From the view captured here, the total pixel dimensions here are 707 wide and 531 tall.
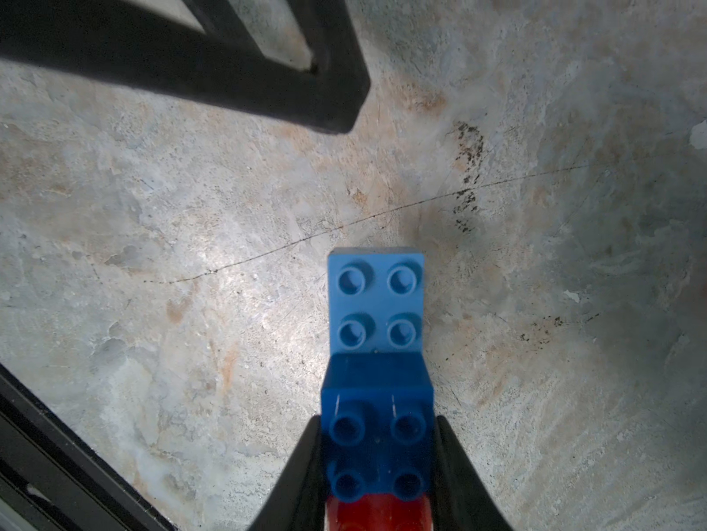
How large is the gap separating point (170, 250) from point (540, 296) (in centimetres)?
21.9

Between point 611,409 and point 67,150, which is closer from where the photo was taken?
point 67,150

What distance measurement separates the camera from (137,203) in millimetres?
171

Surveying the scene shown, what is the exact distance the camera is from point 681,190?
16.5cm

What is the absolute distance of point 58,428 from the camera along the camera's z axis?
0.192 metres

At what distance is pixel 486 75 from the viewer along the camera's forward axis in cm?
15.8

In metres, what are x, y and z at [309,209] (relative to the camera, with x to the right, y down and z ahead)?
(-0.024, -0.030, 0.170)

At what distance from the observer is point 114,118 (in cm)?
16.4

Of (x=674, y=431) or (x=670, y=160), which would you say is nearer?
(x=670, y=160)

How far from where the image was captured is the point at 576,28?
153 mm

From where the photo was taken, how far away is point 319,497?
0.221ft

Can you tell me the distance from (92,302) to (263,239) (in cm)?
10.3

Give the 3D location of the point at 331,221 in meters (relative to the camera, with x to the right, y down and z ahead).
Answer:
(-0.012, -0.023, 0.170)

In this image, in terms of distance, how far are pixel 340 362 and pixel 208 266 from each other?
11.9 centimetres

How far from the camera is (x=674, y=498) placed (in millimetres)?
197

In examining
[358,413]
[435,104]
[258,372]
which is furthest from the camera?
[258,372]

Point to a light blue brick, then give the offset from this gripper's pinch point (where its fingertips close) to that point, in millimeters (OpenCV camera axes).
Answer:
(375,298), offset (1, -40, -3)

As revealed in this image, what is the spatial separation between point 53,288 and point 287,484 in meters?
0.194
